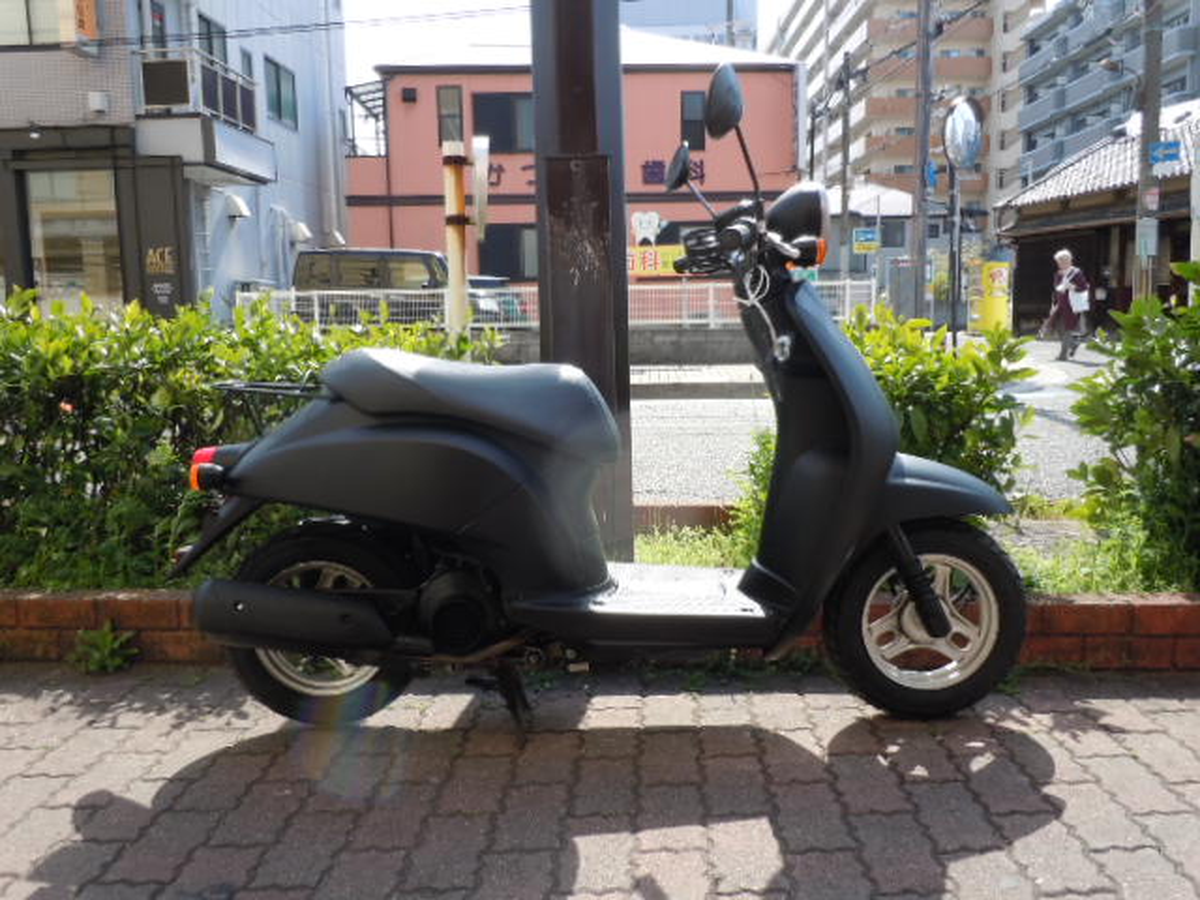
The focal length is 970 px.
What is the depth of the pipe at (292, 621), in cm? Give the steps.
Opposite edges: (192, 607), (392, 635)
True span ≈ 37.6 cm
Apparent span = √((392 − 192)² + (635 − 607)²) = 202 px
Depth = focal length × true span / apparent span = 970 × 37.6 / 202 = 180.6 cm
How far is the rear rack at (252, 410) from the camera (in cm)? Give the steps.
Opposite edges: (214, 388), (320, 389)
True span ≈ 20.7 cm
Apparent span = √((320 − 214)² + (389 − 388)²) = 106 px
Depth = focal length × true span / apparent span = 970 × 20.7 / 106 = 189.4 cm
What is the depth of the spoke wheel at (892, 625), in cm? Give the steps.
Opposite edges: (822, 622), (1027, 622)
True span ≈ 39.6 cm
Apparent span = 1027 − 822 = 205 px
Depth = focal length × true span / apparent span = 970 × 39.6 / 205 = 187.4 cm
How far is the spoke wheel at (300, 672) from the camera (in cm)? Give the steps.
Opposite edges: (320, 533), (320, 726)
True span ≈ 38.6 cm
Apparent span = 726 − 533 = 193 px
Depth = focal length × true span / apparent span = 970 × 38.6 / 193 = 194.0 cm
